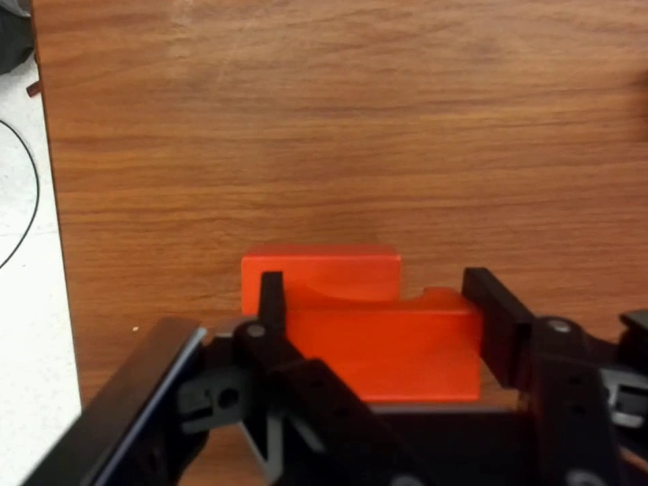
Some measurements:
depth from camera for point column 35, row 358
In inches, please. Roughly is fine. about 43in
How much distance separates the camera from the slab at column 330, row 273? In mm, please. about 169mm
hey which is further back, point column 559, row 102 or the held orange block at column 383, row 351 point column 559, row 102
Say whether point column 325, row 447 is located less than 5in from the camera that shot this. yes
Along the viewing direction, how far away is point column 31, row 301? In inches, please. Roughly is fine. about 42in
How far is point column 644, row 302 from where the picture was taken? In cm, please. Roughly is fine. about 26cm
